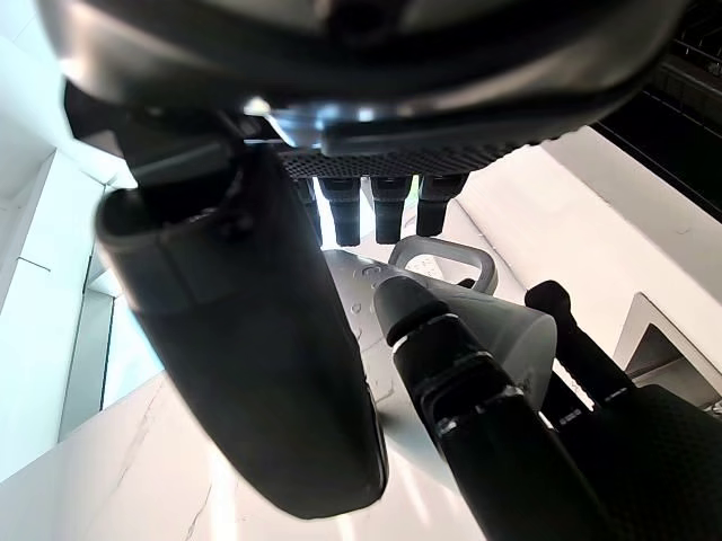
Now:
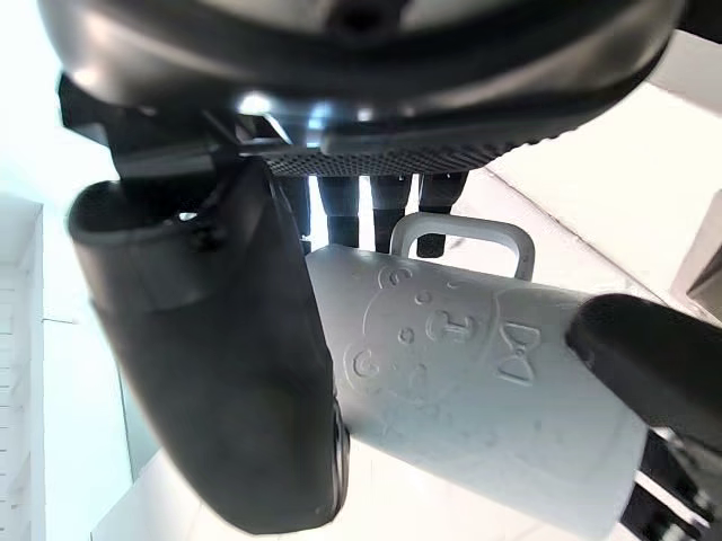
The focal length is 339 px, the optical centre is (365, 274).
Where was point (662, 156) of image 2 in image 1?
[597, 249]
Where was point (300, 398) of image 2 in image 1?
on the gripper
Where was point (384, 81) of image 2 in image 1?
on the gripper
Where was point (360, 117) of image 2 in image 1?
on the gripper
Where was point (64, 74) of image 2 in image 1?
on the gripper
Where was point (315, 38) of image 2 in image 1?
on the gripper
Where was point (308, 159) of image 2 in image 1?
on the gripper
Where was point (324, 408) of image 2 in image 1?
on the gripper
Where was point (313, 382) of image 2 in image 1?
on the gripper
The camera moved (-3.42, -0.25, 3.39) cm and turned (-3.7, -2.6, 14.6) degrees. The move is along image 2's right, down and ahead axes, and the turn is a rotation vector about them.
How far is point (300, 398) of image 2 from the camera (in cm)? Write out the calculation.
Match in image 1: it moves with the camera, so can't triangulate
Depth ≈ 6.3 cm
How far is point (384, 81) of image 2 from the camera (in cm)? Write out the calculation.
Match in image 1: it moves with the camera, so can't triangulate
Depth ≈ 5.1 cm
